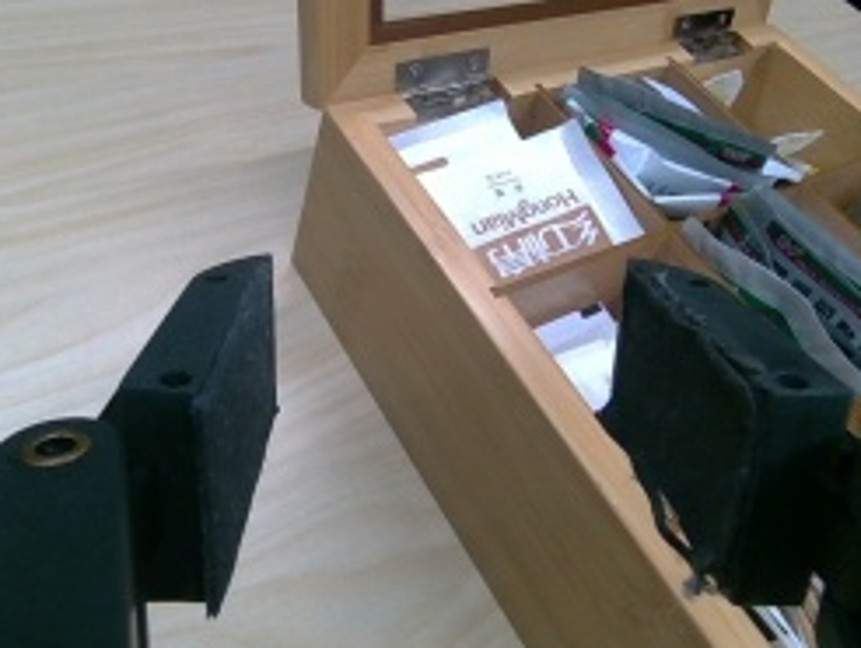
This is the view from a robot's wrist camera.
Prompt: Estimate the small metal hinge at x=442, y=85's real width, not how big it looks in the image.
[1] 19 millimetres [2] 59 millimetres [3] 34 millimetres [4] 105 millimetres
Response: 1

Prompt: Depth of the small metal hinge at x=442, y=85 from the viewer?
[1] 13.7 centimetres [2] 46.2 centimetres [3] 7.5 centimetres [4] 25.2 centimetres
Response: 4

